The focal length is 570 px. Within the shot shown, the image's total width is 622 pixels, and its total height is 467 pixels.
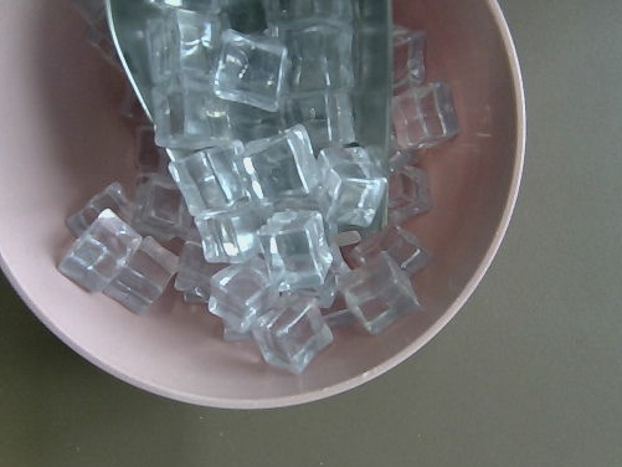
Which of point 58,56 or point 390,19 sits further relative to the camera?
point 58,56

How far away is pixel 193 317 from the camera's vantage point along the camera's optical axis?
266mm

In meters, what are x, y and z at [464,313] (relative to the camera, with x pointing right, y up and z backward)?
(0.083, -0.043, -0.314)

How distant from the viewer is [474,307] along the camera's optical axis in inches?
12.34

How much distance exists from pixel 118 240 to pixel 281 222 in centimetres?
7.2

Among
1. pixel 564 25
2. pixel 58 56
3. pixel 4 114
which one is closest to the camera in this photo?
pixel 4 114

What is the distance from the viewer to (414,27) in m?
0.250

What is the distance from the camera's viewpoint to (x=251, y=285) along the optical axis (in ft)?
0.732

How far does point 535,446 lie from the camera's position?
1.053 ft

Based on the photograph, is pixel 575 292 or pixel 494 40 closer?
pixel 494 40

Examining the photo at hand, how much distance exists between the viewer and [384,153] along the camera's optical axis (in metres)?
0.213

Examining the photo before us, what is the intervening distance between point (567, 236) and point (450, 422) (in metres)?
0.119

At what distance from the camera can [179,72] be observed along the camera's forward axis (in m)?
0.210

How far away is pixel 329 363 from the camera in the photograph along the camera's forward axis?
229 mm

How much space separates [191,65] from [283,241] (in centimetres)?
7.3

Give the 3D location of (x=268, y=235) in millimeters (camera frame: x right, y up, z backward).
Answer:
(-16, -1, -218)

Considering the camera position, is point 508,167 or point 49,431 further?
point 49,431

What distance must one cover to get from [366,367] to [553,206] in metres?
0.158

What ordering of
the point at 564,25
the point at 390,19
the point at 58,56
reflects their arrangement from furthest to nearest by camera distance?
1. the point at 564,25
2. the point at 58,56
3. the point at 390,19

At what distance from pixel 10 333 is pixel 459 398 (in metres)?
0.245

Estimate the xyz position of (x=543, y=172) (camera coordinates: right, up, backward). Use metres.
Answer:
(0.123, 0.033, -0.309)

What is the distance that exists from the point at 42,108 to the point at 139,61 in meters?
0.054

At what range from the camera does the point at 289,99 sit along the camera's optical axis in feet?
0.703
